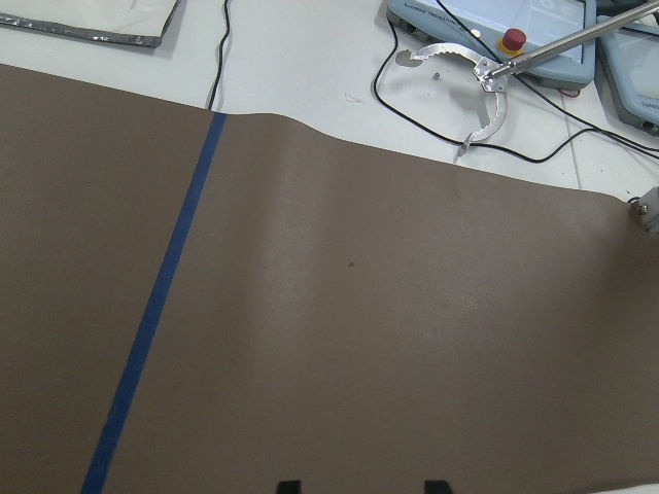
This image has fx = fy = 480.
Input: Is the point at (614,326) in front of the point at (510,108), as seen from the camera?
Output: Yes.
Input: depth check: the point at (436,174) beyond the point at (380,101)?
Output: No.
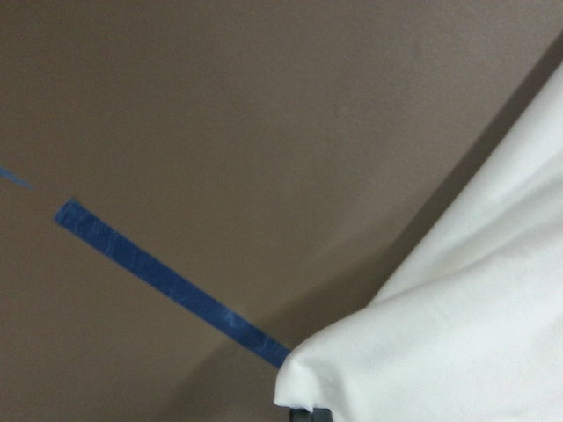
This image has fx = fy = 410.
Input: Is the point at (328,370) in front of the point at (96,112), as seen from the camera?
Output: No.
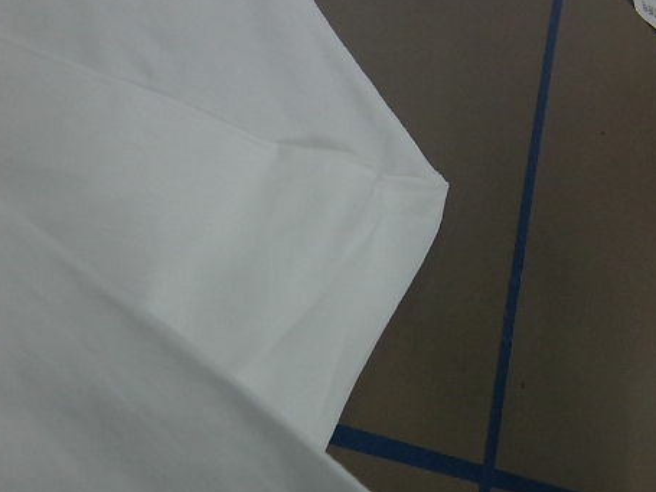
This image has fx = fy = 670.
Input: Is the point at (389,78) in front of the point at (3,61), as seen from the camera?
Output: No.
